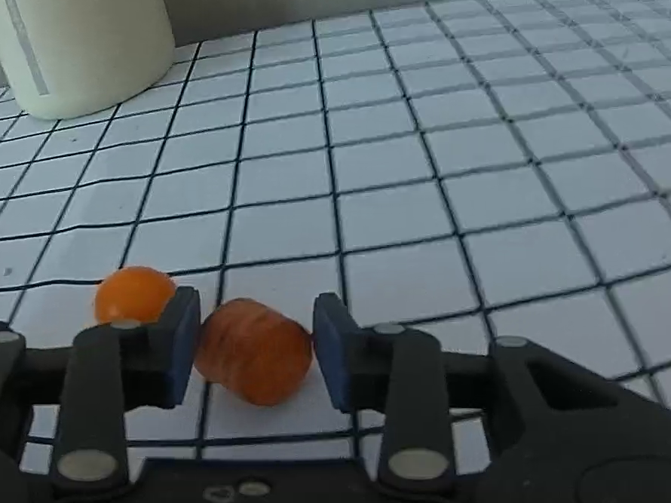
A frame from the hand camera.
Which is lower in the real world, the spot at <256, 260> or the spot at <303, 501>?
spot at <256, 260>
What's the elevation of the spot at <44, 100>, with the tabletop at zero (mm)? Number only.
19
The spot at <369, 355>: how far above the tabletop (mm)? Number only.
66
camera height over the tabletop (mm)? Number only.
148
